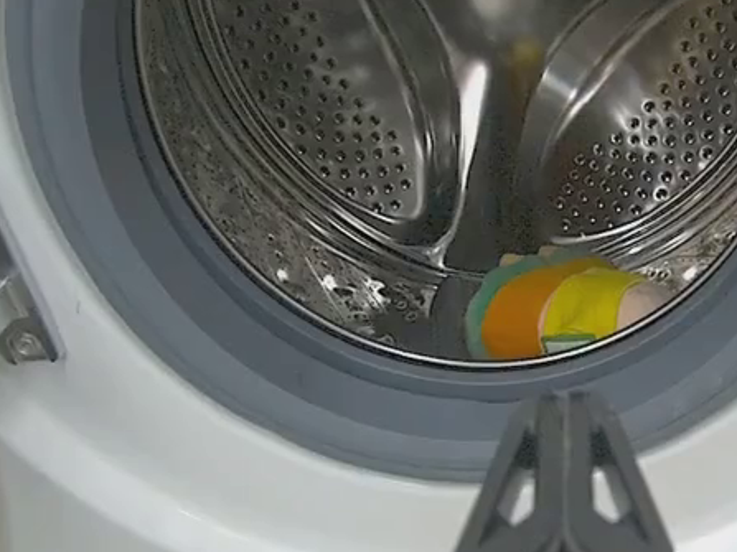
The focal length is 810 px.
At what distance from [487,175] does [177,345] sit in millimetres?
400

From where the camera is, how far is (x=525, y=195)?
0.731m

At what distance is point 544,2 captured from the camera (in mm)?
654

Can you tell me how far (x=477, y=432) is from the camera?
1.342ft

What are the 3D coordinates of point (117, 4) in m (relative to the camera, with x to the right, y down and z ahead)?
(-0.095, -0.105, 0.362)

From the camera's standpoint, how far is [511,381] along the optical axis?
450mm

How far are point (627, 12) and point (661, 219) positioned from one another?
177mm

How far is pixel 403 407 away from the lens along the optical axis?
43.2cm

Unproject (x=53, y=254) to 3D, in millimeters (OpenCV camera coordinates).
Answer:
(-130, -7, 388)

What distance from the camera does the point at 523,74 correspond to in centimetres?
68.5

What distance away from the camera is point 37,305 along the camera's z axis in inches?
15.54

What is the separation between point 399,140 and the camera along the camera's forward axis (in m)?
0.703

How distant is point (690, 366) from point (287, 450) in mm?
204

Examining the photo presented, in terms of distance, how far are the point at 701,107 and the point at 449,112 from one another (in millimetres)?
215

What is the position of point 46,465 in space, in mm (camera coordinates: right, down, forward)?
(-151, 92, 425)

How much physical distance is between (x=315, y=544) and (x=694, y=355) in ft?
0.749

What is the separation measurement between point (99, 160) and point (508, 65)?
1.336 ft

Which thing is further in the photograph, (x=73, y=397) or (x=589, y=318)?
(x=589, y=318)

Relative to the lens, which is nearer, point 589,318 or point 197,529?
point 197,529

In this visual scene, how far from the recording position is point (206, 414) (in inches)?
16.37
